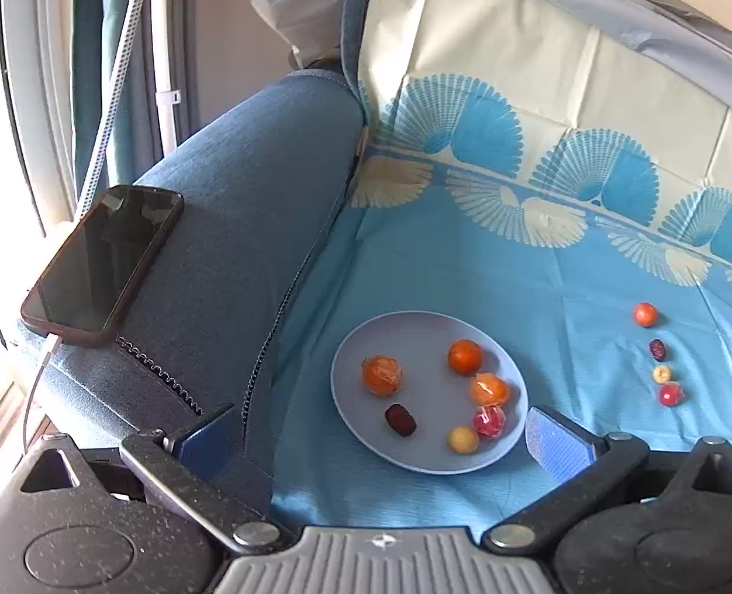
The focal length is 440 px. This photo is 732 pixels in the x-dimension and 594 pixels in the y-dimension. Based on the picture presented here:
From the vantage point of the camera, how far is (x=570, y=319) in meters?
0.533

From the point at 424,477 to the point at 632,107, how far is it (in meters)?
0.701

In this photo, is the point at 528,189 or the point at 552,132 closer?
the point at 552,132

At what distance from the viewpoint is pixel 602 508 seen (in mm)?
68

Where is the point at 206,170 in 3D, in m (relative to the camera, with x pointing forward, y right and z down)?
(0.385, -0.154, -0.121)

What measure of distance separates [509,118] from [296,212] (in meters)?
0.437

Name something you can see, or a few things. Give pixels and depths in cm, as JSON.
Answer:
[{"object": "pale blue plate", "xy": [359, 374], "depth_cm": 41.4}, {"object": "blue sofa armrest", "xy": [237, 228], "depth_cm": 36.0}, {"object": "dark date", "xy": [400, 419], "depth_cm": 37.6}, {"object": "black phone", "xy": [102, 266], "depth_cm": 26.3}, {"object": "wrapped red fruit", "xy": [489, 421], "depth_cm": 37.6}, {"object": "small yellow fruit", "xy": [463, 440], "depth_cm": 36.3}]

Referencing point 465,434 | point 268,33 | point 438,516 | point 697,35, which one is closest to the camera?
point 438,516

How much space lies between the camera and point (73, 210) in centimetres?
91.9

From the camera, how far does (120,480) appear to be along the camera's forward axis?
85 millimetres

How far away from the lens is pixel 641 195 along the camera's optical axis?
689 mm

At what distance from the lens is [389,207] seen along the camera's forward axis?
676 millimetres

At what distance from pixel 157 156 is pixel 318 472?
805mm

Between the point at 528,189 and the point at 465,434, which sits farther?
the point at 528,189

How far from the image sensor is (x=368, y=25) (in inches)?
25.19

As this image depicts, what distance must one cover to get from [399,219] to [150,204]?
40.2 centimetres

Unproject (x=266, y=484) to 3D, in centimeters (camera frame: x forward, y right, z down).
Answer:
(30.1, -7.6, 14.1)

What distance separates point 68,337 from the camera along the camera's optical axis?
8.64 inches
